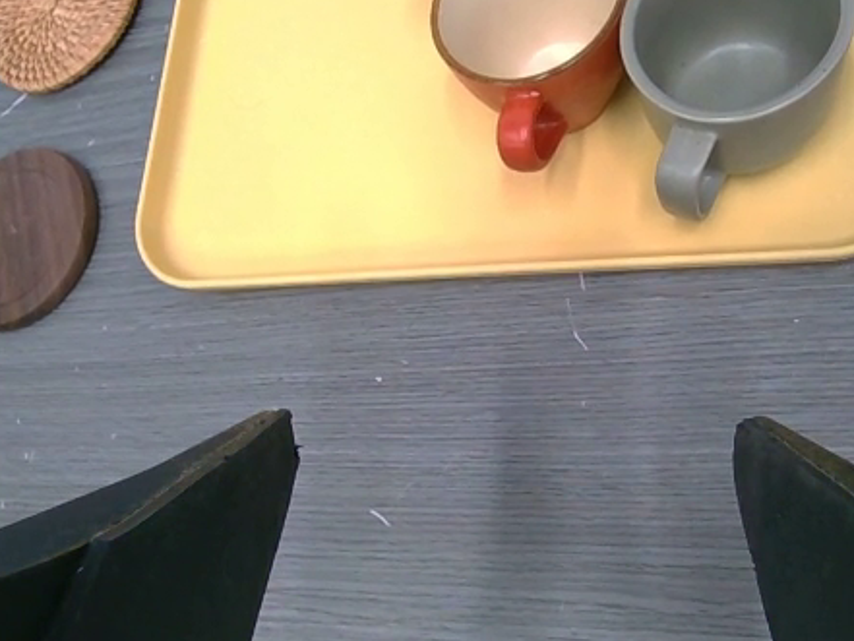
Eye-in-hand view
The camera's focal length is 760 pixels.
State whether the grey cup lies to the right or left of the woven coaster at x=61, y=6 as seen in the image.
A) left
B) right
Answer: B
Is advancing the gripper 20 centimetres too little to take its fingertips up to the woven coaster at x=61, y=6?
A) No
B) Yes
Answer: B
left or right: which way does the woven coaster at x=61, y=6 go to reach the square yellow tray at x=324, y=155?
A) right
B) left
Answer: A
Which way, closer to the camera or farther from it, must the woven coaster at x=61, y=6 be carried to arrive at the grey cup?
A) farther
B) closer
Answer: B
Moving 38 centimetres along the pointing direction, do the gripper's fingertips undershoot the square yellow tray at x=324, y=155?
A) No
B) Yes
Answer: A
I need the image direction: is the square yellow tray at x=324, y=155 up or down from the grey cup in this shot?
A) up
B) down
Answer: B
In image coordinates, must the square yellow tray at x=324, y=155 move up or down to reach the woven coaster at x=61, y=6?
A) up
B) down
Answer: A
